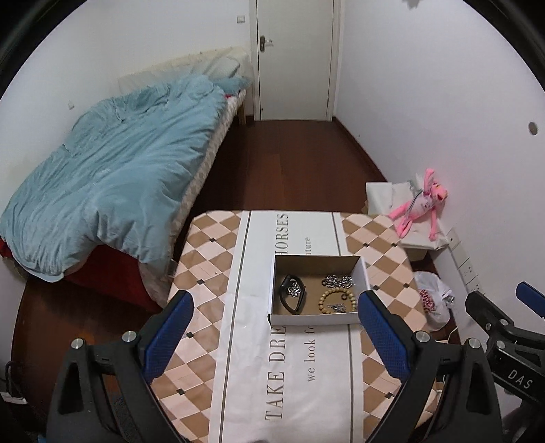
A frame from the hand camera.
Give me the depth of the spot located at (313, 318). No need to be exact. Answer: ~32 cm.
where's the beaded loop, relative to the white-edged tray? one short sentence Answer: The beaded loop is inside the white-edged tray.
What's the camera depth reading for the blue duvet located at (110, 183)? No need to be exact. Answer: ~42 cm.
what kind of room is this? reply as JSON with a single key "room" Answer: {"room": "bedroom"}
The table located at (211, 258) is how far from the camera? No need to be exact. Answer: ~47 cm.
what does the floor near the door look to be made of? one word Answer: wood
